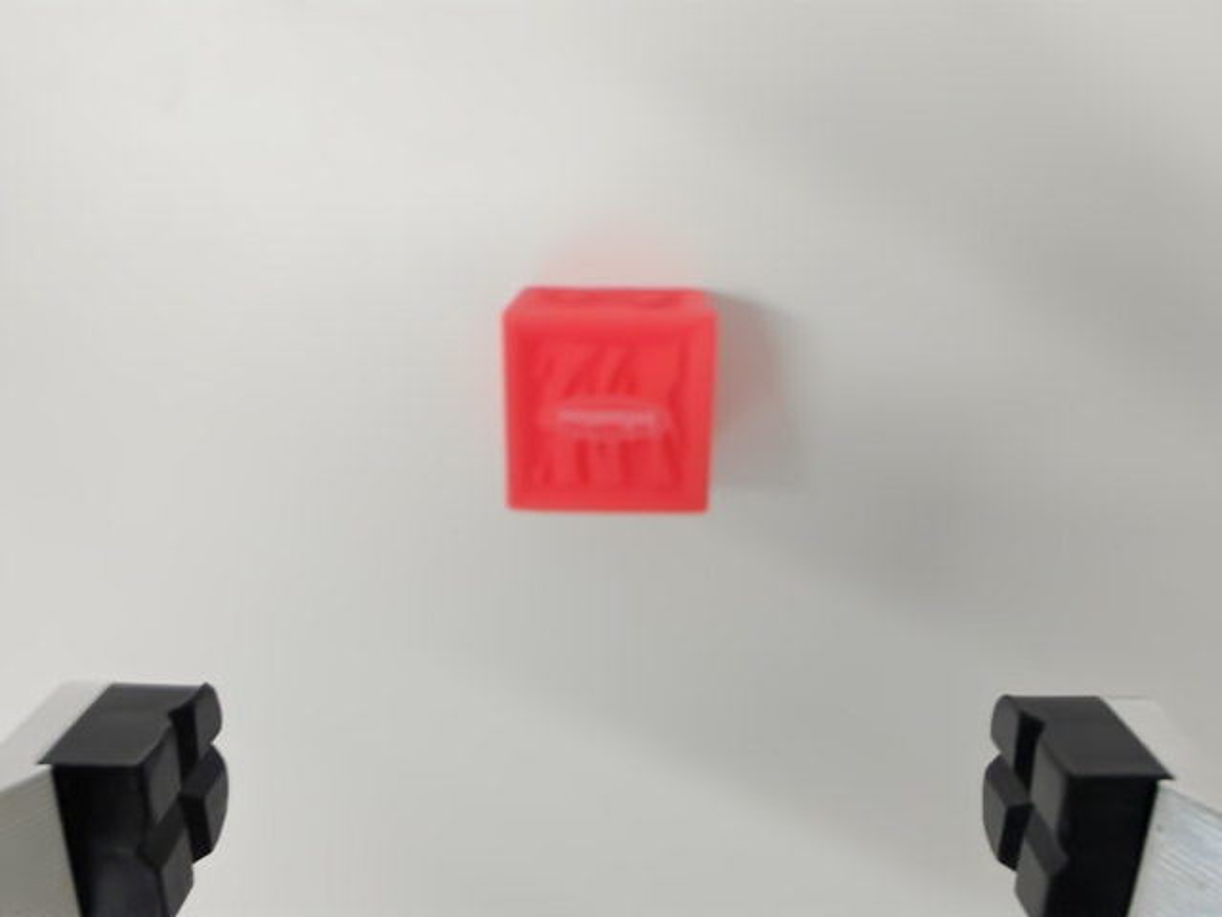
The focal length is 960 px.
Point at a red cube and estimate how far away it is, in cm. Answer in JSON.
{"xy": [608, 367], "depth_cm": 24.5}
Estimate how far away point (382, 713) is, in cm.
32.6
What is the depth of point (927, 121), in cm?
27.6
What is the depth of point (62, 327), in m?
0.290
